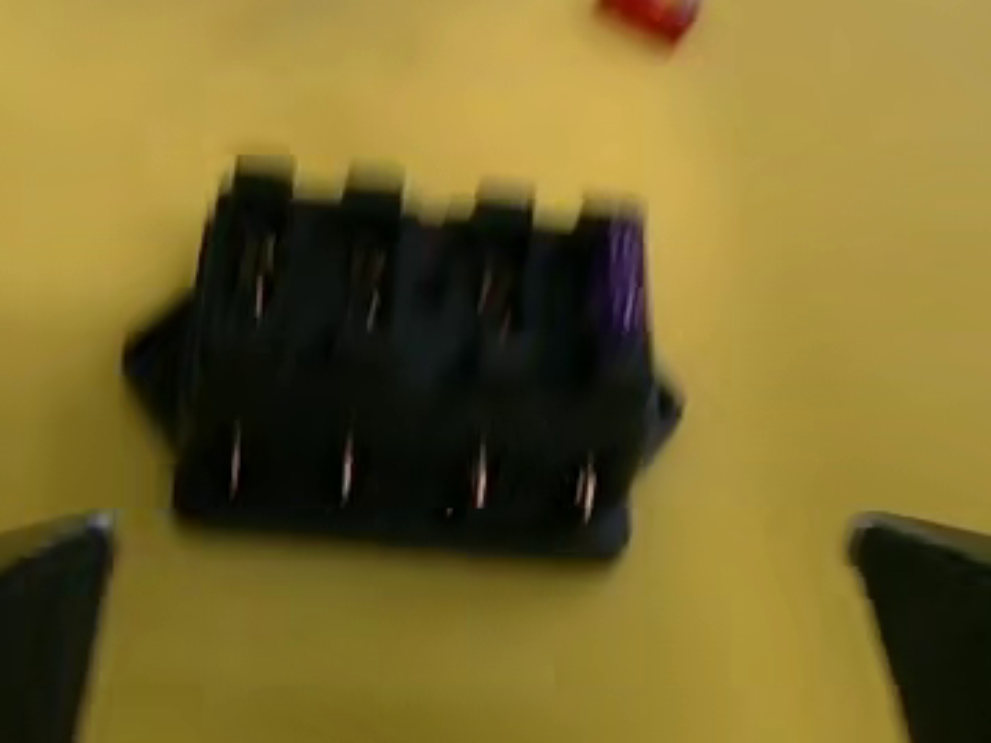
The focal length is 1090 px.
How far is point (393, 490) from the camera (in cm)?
14.5
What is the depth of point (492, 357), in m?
0.14
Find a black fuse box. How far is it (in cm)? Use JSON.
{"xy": [382, 368], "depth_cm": 13.4}
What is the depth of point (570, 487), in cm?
14.4
